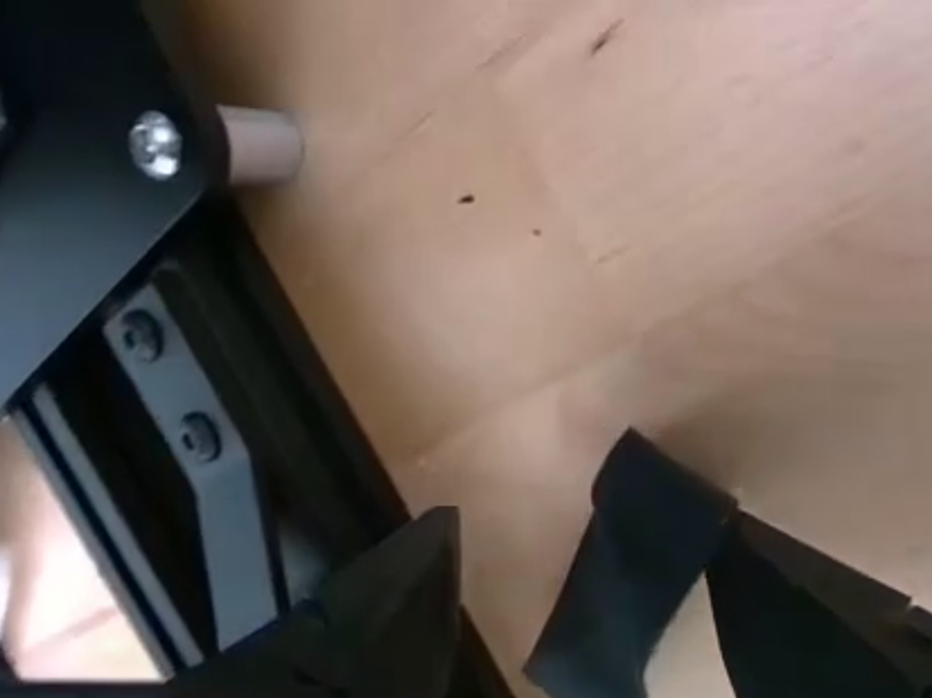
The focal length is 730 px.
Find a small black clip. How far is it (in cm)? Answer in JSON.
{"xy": [632, 574], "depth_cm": 11.1}
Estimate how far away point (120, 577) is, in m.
0.156
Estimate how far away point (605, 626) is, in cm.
11.5
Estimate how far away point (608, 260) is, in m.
0.117
